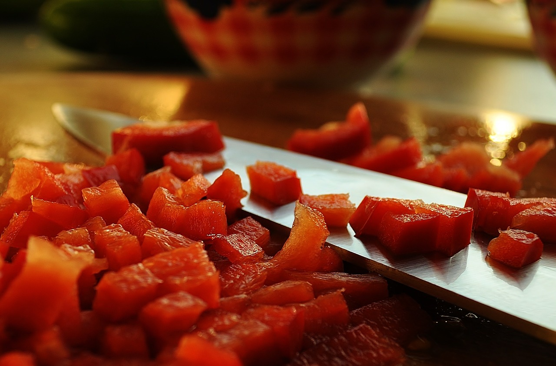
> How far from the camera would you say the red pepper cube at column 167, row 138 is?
241 mm
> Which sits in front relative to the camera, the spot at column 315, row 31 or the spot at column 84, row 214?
the spot at column 84, row 214
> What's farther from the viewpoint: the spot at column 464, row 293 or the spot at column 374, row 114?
the spot at column 374, row 114
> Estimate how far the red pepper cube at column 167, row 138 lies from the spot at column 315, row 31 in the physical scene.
96 mm
